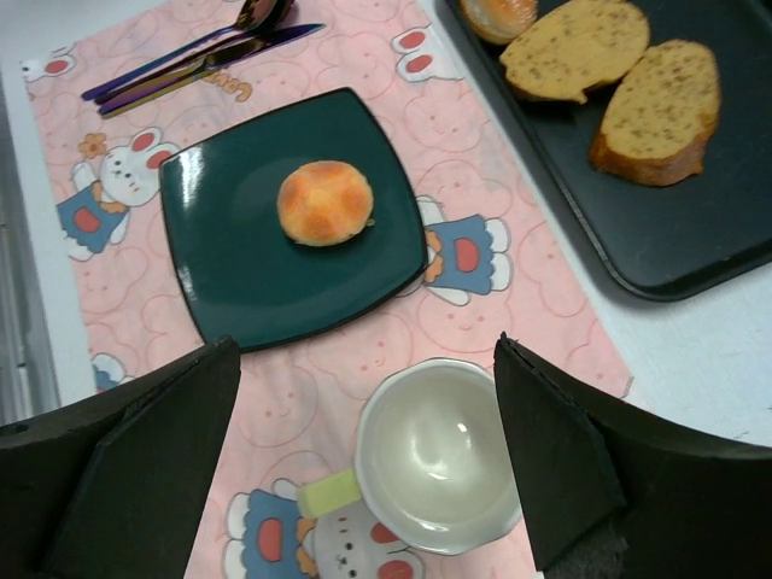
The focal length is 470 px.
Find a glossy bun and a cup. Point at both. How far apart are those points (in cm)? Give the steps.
Glossy bun: at (326, 198), depth ≈ 32.3 cm
Cup: at (432, 475), depth ≈ 30.0 cm
Offset across the image ≈ 19.4 cm
Depth offset = 32.3 - 30.0 = 2.3 cm
Total distance = sqrt(offset across the image^2 + depth offset^2) = sqrt(19.4^2 + 2.3^2) = 19.5 cm
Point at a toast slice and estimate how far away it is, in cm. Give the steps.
Position in the image: (660, 120)
Edge pixels: (638, 182), (685, 41)
Size in the image = sqrt((685 - 638)^2 + (182 - 41)^2) = 149 px
Physical size ≈ 11.4 cm
Depth = focal length * physical size / size in the image = 470 * 11.4 / 149 = 36.0 cm
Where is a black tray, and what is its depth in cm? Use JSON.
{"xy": [671, 241], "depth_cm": 33.2}
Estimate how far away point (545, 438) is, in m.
0.105
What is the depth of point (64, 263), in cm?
39.0
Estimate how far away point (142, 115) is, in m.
0.419
